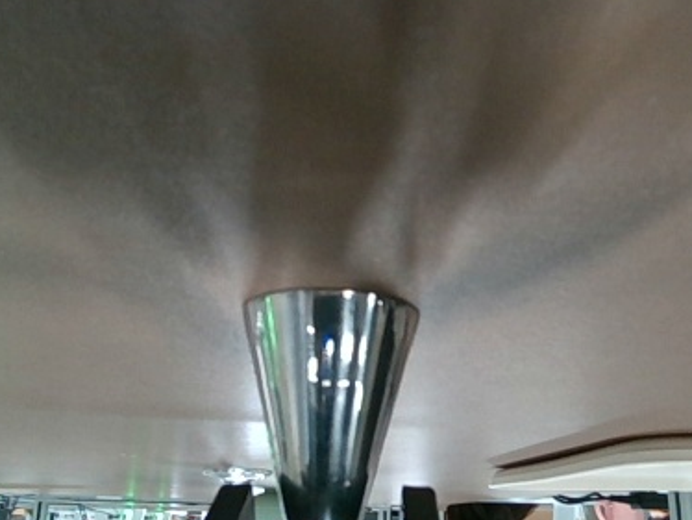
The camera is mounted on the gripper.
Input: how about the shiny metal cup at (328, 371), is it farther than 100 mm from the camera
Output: yes
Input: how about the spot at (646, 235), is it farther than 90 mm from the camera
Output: yes
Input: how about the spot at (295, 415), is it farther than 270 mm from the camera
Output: no
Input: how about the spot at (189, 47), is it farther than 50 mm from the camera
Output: yes
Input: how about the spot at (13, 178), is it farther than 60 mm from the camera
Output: yes
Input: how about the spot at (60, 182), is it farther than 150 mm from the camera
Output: no
